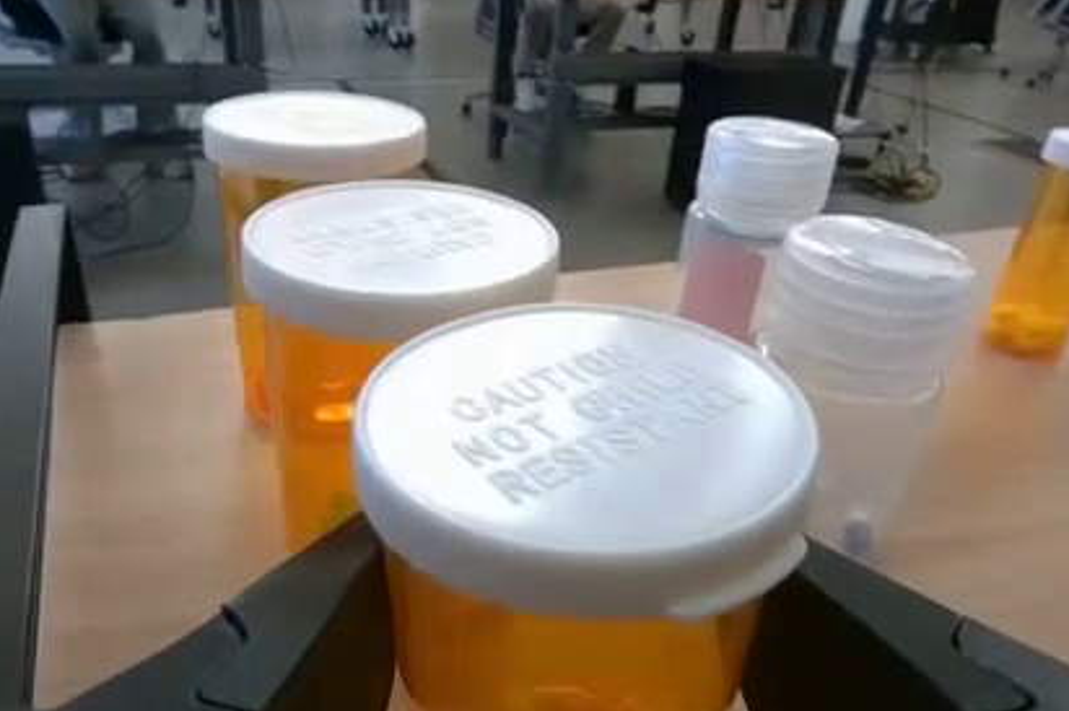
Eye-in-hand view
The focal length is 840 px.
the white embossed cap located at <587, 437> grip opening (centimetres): 4.3
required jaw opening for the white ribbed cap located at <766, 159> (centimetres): 3.1
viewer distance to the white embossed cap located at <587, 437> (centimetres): 8.0
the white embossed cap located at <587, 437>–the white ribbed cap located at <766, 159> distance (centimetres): 14.5
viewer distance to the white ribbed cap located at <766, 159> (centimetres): 20.0
